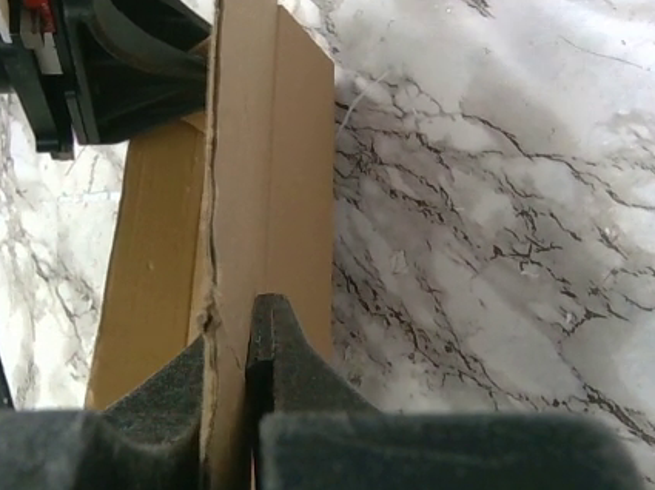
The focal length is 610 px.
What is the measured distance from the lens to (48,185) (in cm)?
42.1

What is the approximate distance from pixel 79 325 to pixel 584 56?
0.32 m

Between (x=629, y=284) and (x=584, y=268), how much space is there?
1.6 centimetres

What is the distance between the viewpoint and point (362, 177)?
0.950 feet

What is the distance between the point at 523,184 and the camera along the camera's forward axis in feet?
0.82

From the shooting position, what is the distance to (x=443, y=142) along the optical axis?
272 millimetres

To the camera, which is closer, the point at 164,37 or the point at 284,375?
the point at 284,375

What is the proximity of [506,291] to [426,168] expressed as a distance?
6.5 cm

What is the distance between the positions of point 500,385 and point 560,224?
0.220ft

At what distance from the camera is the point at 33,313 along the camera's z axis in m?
0.41

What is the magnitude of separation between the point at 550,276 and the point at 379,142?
9.8cm

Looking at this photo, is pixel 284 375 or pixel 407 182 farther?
pixel 407 182

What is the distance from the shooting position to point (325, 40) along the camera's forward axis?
1.033ft

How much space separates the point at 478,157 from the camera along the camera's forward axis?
0.26 m

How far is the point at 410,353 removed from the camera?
26.4 cm

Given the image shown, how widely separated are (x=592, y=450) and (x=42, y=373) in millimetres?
417

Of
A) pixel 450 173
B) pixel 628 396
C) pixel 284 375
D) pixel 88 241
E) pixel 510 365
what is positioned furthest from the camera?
pixel 88 241

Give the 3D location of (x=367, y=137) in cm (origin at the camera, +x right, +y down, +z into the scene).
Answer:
(1.9, -5.1, 29.2)

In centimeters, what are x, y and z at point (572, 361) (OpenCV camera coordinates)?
(9.0, 4.3, 23.2)

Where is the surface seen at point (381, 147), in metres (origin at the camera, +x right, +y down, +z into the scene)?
(0.025, -0.046, 0.287)

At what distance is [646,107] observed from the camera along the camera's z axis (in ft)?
0.76

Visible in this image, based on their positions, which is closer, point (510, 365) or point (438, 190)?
point (510, 365)

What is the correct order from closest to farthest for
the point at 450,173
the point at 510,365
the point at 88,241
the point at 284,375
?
1. the point at 284,375
2. the point at 510,365
3. the point at 450,173
4. the point at 88,241
